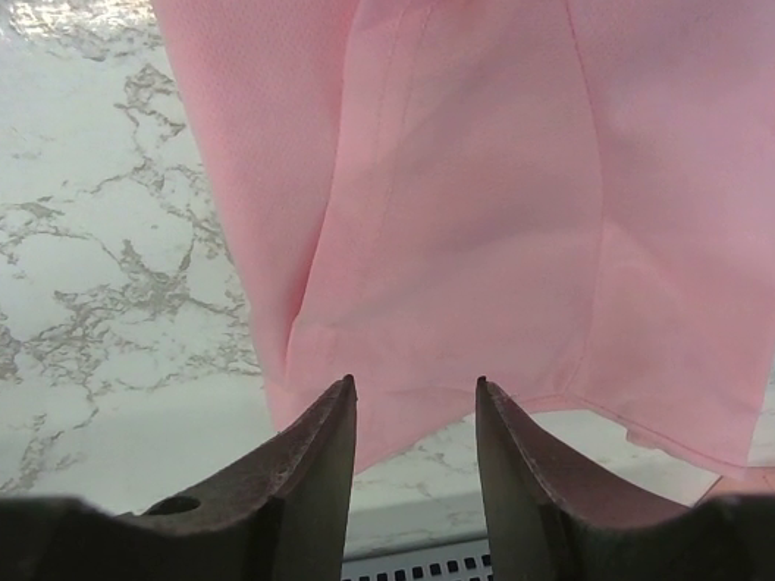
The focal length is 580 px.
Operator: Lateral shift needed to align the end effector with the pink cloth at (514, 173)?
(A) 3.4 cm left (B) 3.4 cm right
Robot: (B)
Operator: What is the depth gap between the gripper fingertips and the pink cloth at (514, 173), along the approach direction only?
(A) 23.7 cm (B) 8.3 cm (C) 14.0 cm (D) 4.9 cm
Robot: (B)
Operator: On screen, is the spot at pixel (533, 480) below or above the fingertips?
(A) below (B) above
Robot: (A)
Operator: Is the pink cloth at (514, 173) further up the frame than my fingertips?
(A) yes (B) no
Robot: (A)
